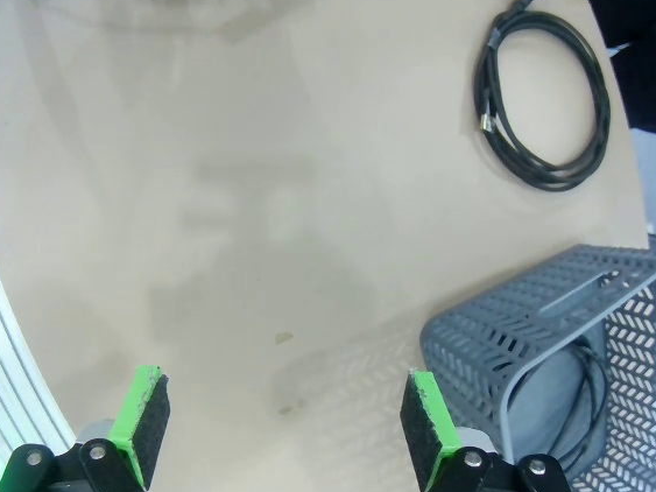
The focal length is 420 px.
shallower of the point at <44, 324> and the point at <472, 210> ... The point at <44, 324>
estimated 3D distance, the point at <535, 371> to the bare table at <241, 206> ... 0.298 m
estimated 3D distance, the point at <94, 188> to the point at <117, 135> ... 0.039 m
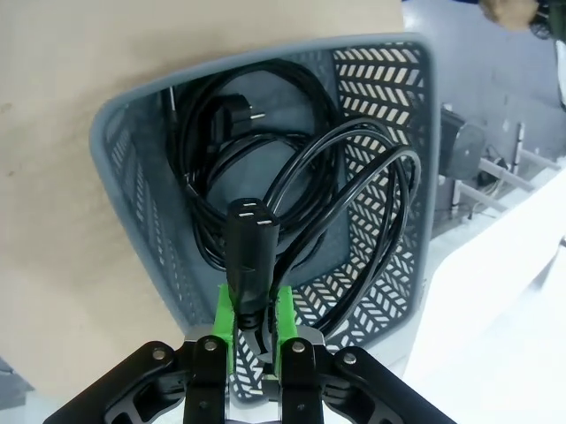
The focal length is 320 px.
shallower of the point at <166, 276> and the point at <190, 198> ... The point at <166, 276>
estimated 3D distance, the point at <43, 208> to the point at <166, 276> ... 0.155 m
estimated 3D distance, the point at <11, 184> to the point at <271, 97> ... 0.251 m
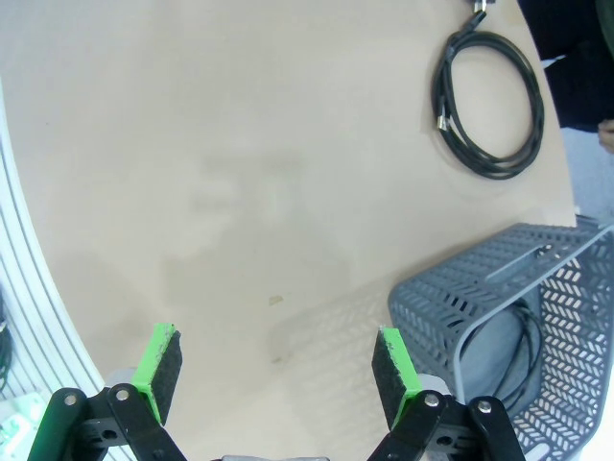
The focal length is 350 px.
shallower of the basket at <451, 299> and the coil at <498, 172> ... The basket
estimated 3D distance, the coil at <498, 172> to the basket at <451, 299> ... 0.163 m
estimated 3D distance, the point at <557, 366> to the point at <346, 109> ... 0.420 m
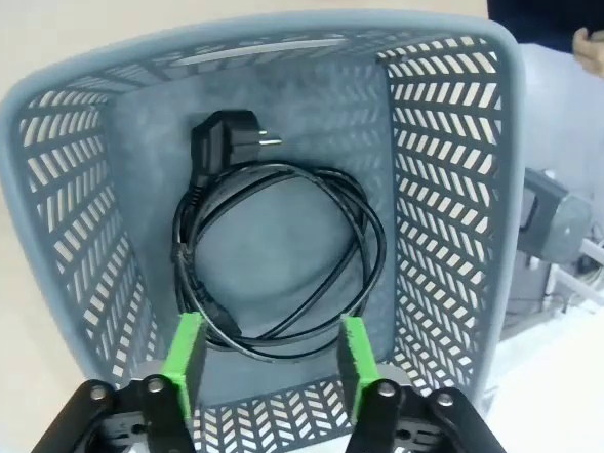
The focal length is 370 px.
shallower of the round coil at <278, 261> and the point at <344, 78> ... The point at <344, 78>
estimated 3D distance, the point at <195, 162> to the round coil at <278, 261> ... 0.101 m
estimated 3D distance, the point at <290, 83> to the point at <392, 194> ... 0.116 m
